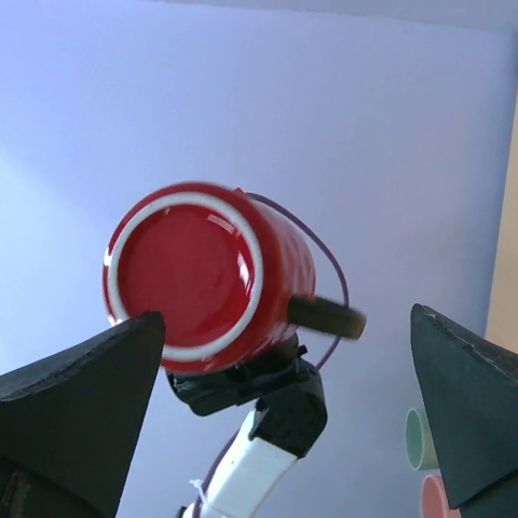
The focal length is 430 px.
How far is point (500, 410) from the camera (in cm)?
7.8
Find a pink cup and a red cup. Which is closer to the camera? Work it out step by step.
Pink cup: pixel (434, 499), depth ≈ 54.3 cm
Red cup: pixel (199, 254), depth ≈ 17.6 cm
Compare the depths: 17.6 < 54.3
Closer: red cup
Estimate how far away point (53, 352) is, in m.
0.723
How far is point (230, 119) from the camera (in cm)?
68.3
